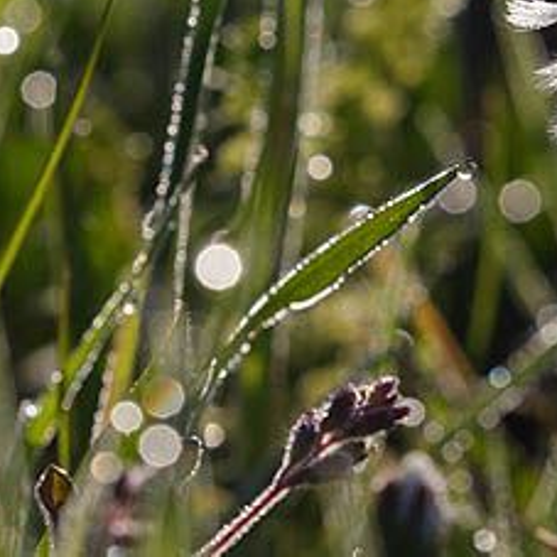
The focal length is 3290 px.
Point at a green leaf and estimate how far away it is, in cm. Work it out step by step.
Location: (325, 271)
Endpoints: (199, 393), (467, 165)
Apparent size = √((467 - 199)² + (393 - 165)²) = 352 px
Actual size ≈ 3.0 cm
Distance = focal length · actual size / apparent size = 3290 · 3.0 / 352 = 28.0 cm
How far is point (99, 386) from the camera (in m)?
0.305
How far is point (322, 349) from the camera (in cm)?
38.7
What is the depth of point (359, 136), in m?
0.415
